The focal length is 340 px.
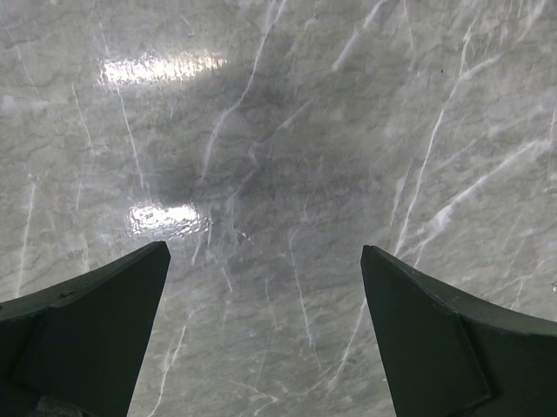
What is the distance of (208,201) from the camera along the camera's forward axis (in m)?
0.214

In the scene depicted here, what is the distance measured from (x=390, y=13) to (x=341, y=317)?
0.678 ft

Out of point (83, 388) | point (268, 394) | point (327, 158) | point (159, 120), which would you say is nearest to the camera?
point (83, 388)

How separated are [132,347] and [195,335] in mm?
137

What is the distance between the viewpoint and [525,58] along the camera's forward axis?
0.708 feet

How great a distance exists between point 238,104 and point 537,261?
26.5 centimetres

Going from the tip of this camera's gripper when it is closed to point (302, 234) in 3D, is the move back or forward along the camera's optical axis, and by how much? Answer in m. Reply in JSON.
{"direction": "forward", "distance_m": 0.082}

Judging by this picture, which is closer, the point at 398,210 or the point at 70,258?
the point at 70,258

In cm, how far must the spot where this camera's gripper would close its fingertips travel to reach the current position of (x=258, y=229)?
7.6

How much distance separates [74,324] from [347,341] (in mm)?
227

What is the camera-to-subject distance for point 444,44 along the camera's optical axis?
0.673 feet

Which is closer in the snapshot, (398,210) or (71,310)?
(71,310)

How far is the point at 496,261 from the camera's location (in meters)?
0.266

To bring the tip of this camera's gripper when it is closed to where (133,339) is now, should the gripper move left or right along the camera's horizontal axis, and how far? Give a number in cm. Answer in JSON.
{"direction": "left", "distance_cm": 4.3}

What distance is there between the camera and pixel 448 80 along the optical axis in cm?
21.3

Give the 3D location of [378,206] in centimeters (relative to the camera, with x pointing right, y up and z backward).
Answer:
(6.9, 0.3, -23.3)

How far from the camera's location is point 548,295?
28.6 cm

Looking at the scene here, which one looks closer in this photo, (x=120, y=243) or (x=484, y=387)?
(x=484, y=387)

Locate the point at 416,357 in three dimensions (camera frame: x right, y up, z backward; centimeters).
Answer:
(3.8, -4.0, -9.1)

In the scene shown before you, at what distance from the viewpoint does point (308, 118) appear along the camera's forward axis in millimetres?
207

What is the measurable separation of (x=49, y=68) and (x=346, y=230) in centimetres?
19.9

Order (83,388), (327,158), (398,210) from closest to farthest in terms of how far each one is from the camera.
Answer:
(83,388) → (327,158) → (398,210)

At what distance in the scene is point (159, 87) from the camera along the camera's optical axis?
18.8 cm

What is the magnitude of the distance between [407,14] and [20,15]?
0.206 meters

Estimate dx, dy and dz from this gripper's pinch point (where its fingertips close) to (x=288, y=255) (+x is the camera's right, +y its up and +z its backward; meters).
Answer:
(0.014, -0.013, -0.086)

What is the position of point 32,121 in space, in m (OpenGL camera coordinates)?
(-0.133, 0.049, -0.184)

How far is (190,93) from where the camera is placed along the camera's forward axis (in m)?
0.192
